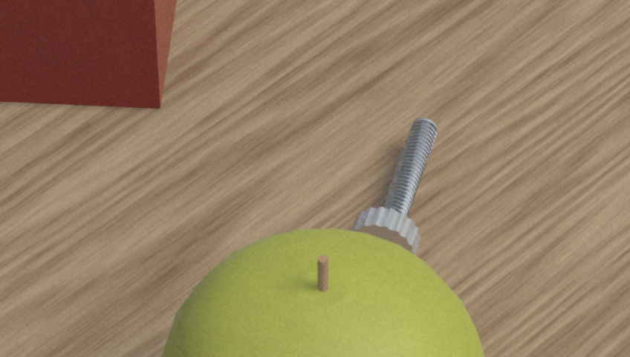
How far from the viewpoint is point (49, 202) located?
75.9 centimetres

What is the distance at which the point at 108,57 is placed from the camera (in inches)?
30.39

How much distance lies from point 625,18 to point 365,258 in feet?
0.663

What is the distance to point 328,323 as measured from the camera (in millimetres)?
627

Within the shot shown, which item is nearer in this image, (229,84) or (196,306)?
(196,306)

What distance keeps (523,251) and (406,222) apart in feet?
0.122

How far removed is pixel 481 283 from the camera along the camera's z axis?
737 millimetres

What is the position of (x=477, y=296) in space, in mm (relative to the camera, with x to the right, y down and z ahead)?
(45, 32, 734)

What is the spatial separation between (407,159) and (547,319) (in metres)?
0.063

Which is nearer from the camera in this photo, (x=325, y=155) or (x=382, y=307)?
(x=382, y=307)

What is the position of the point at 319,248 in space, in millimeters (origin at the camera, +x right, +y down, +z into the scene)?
(1, 17, 645)

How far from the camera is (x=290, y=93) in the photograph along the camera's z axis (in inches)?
31.14

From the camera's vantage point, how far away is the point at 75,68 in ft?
2.545

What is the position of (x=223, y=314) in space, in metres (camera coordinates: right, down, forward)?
(-0.022, 0.032, 0.635)

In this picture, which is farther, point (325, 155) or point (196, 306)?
point (325, 155)

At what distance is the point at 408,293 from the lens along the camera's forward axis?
0.638m

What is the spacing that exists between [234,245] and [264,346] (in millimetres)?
123

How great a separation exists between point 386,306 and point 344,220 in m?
0.124

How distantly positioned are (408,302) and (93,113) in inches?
7.08

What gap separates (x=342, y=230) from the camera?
657mm

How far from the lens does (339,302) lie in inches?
24.81
